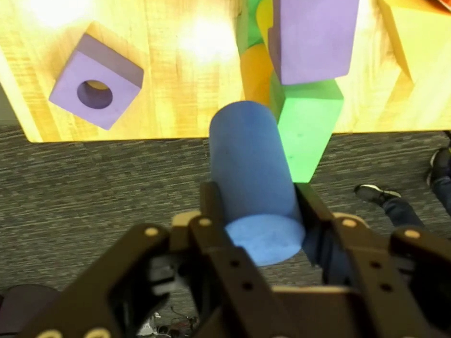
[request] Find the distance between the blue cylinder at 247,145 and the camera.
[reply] Looks like 0.169 metres.
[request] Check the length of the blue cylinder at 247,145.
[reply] About 0.087 metres.
